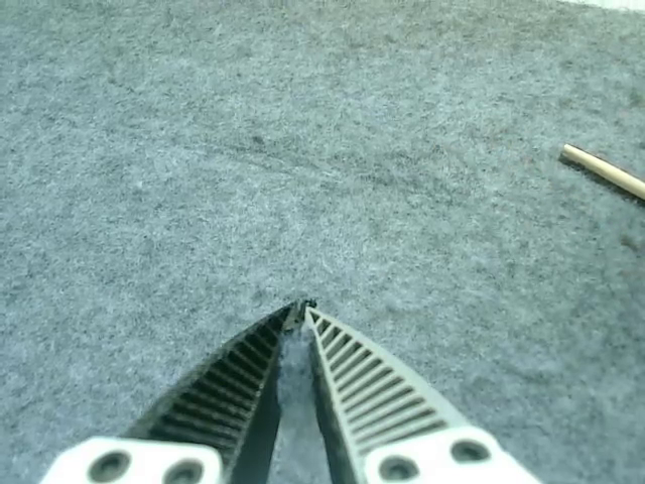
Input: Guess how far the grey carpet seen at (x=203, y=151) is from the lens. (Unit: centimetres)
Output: Roughly 22.3 cm.
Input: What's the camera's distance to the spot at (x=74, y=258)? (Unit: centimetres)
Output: Roughly 20.2 cm.
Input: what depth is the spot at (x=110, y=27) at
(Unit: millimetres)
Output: Roughly 279 mm.
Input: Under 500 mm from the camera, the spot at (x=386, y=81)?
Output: Yes.
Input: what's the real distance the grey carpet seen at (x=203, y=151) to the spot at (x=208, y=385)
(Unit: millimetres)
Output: Roughly 156 mm.
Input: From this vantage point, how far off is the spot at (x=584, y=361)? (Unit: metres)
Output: Roughly 0.158 m.
